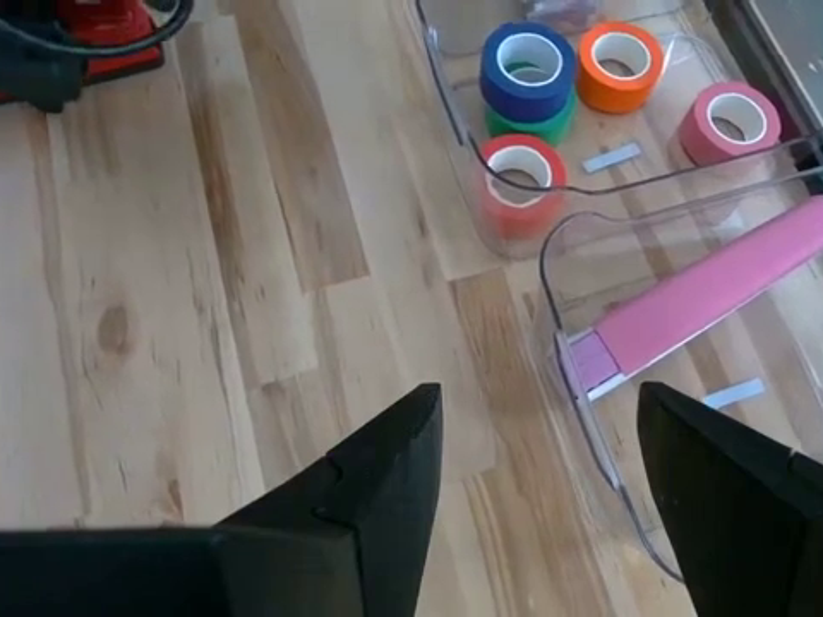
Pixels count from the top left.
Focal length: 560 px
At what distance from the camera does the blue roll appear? 361 millimetres
